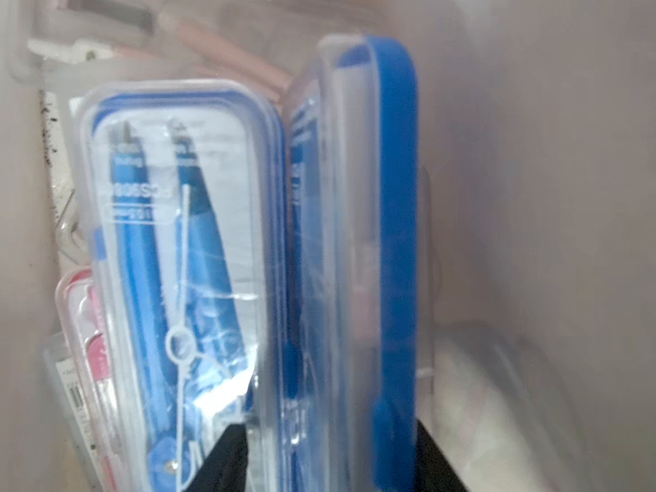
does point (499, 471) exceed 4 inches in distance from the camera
Yes
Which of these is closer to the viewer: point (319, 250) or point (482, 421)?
Point (319, 250)
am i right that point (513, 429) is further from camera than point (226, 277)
Yes
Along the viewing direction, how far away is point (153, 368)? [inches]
Roughly 4.3 inches
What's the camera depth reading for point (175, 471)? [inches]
Roughly 4.5 inches
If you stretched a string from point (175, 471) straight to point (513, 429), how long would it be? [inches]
Roughly 4.8 inches
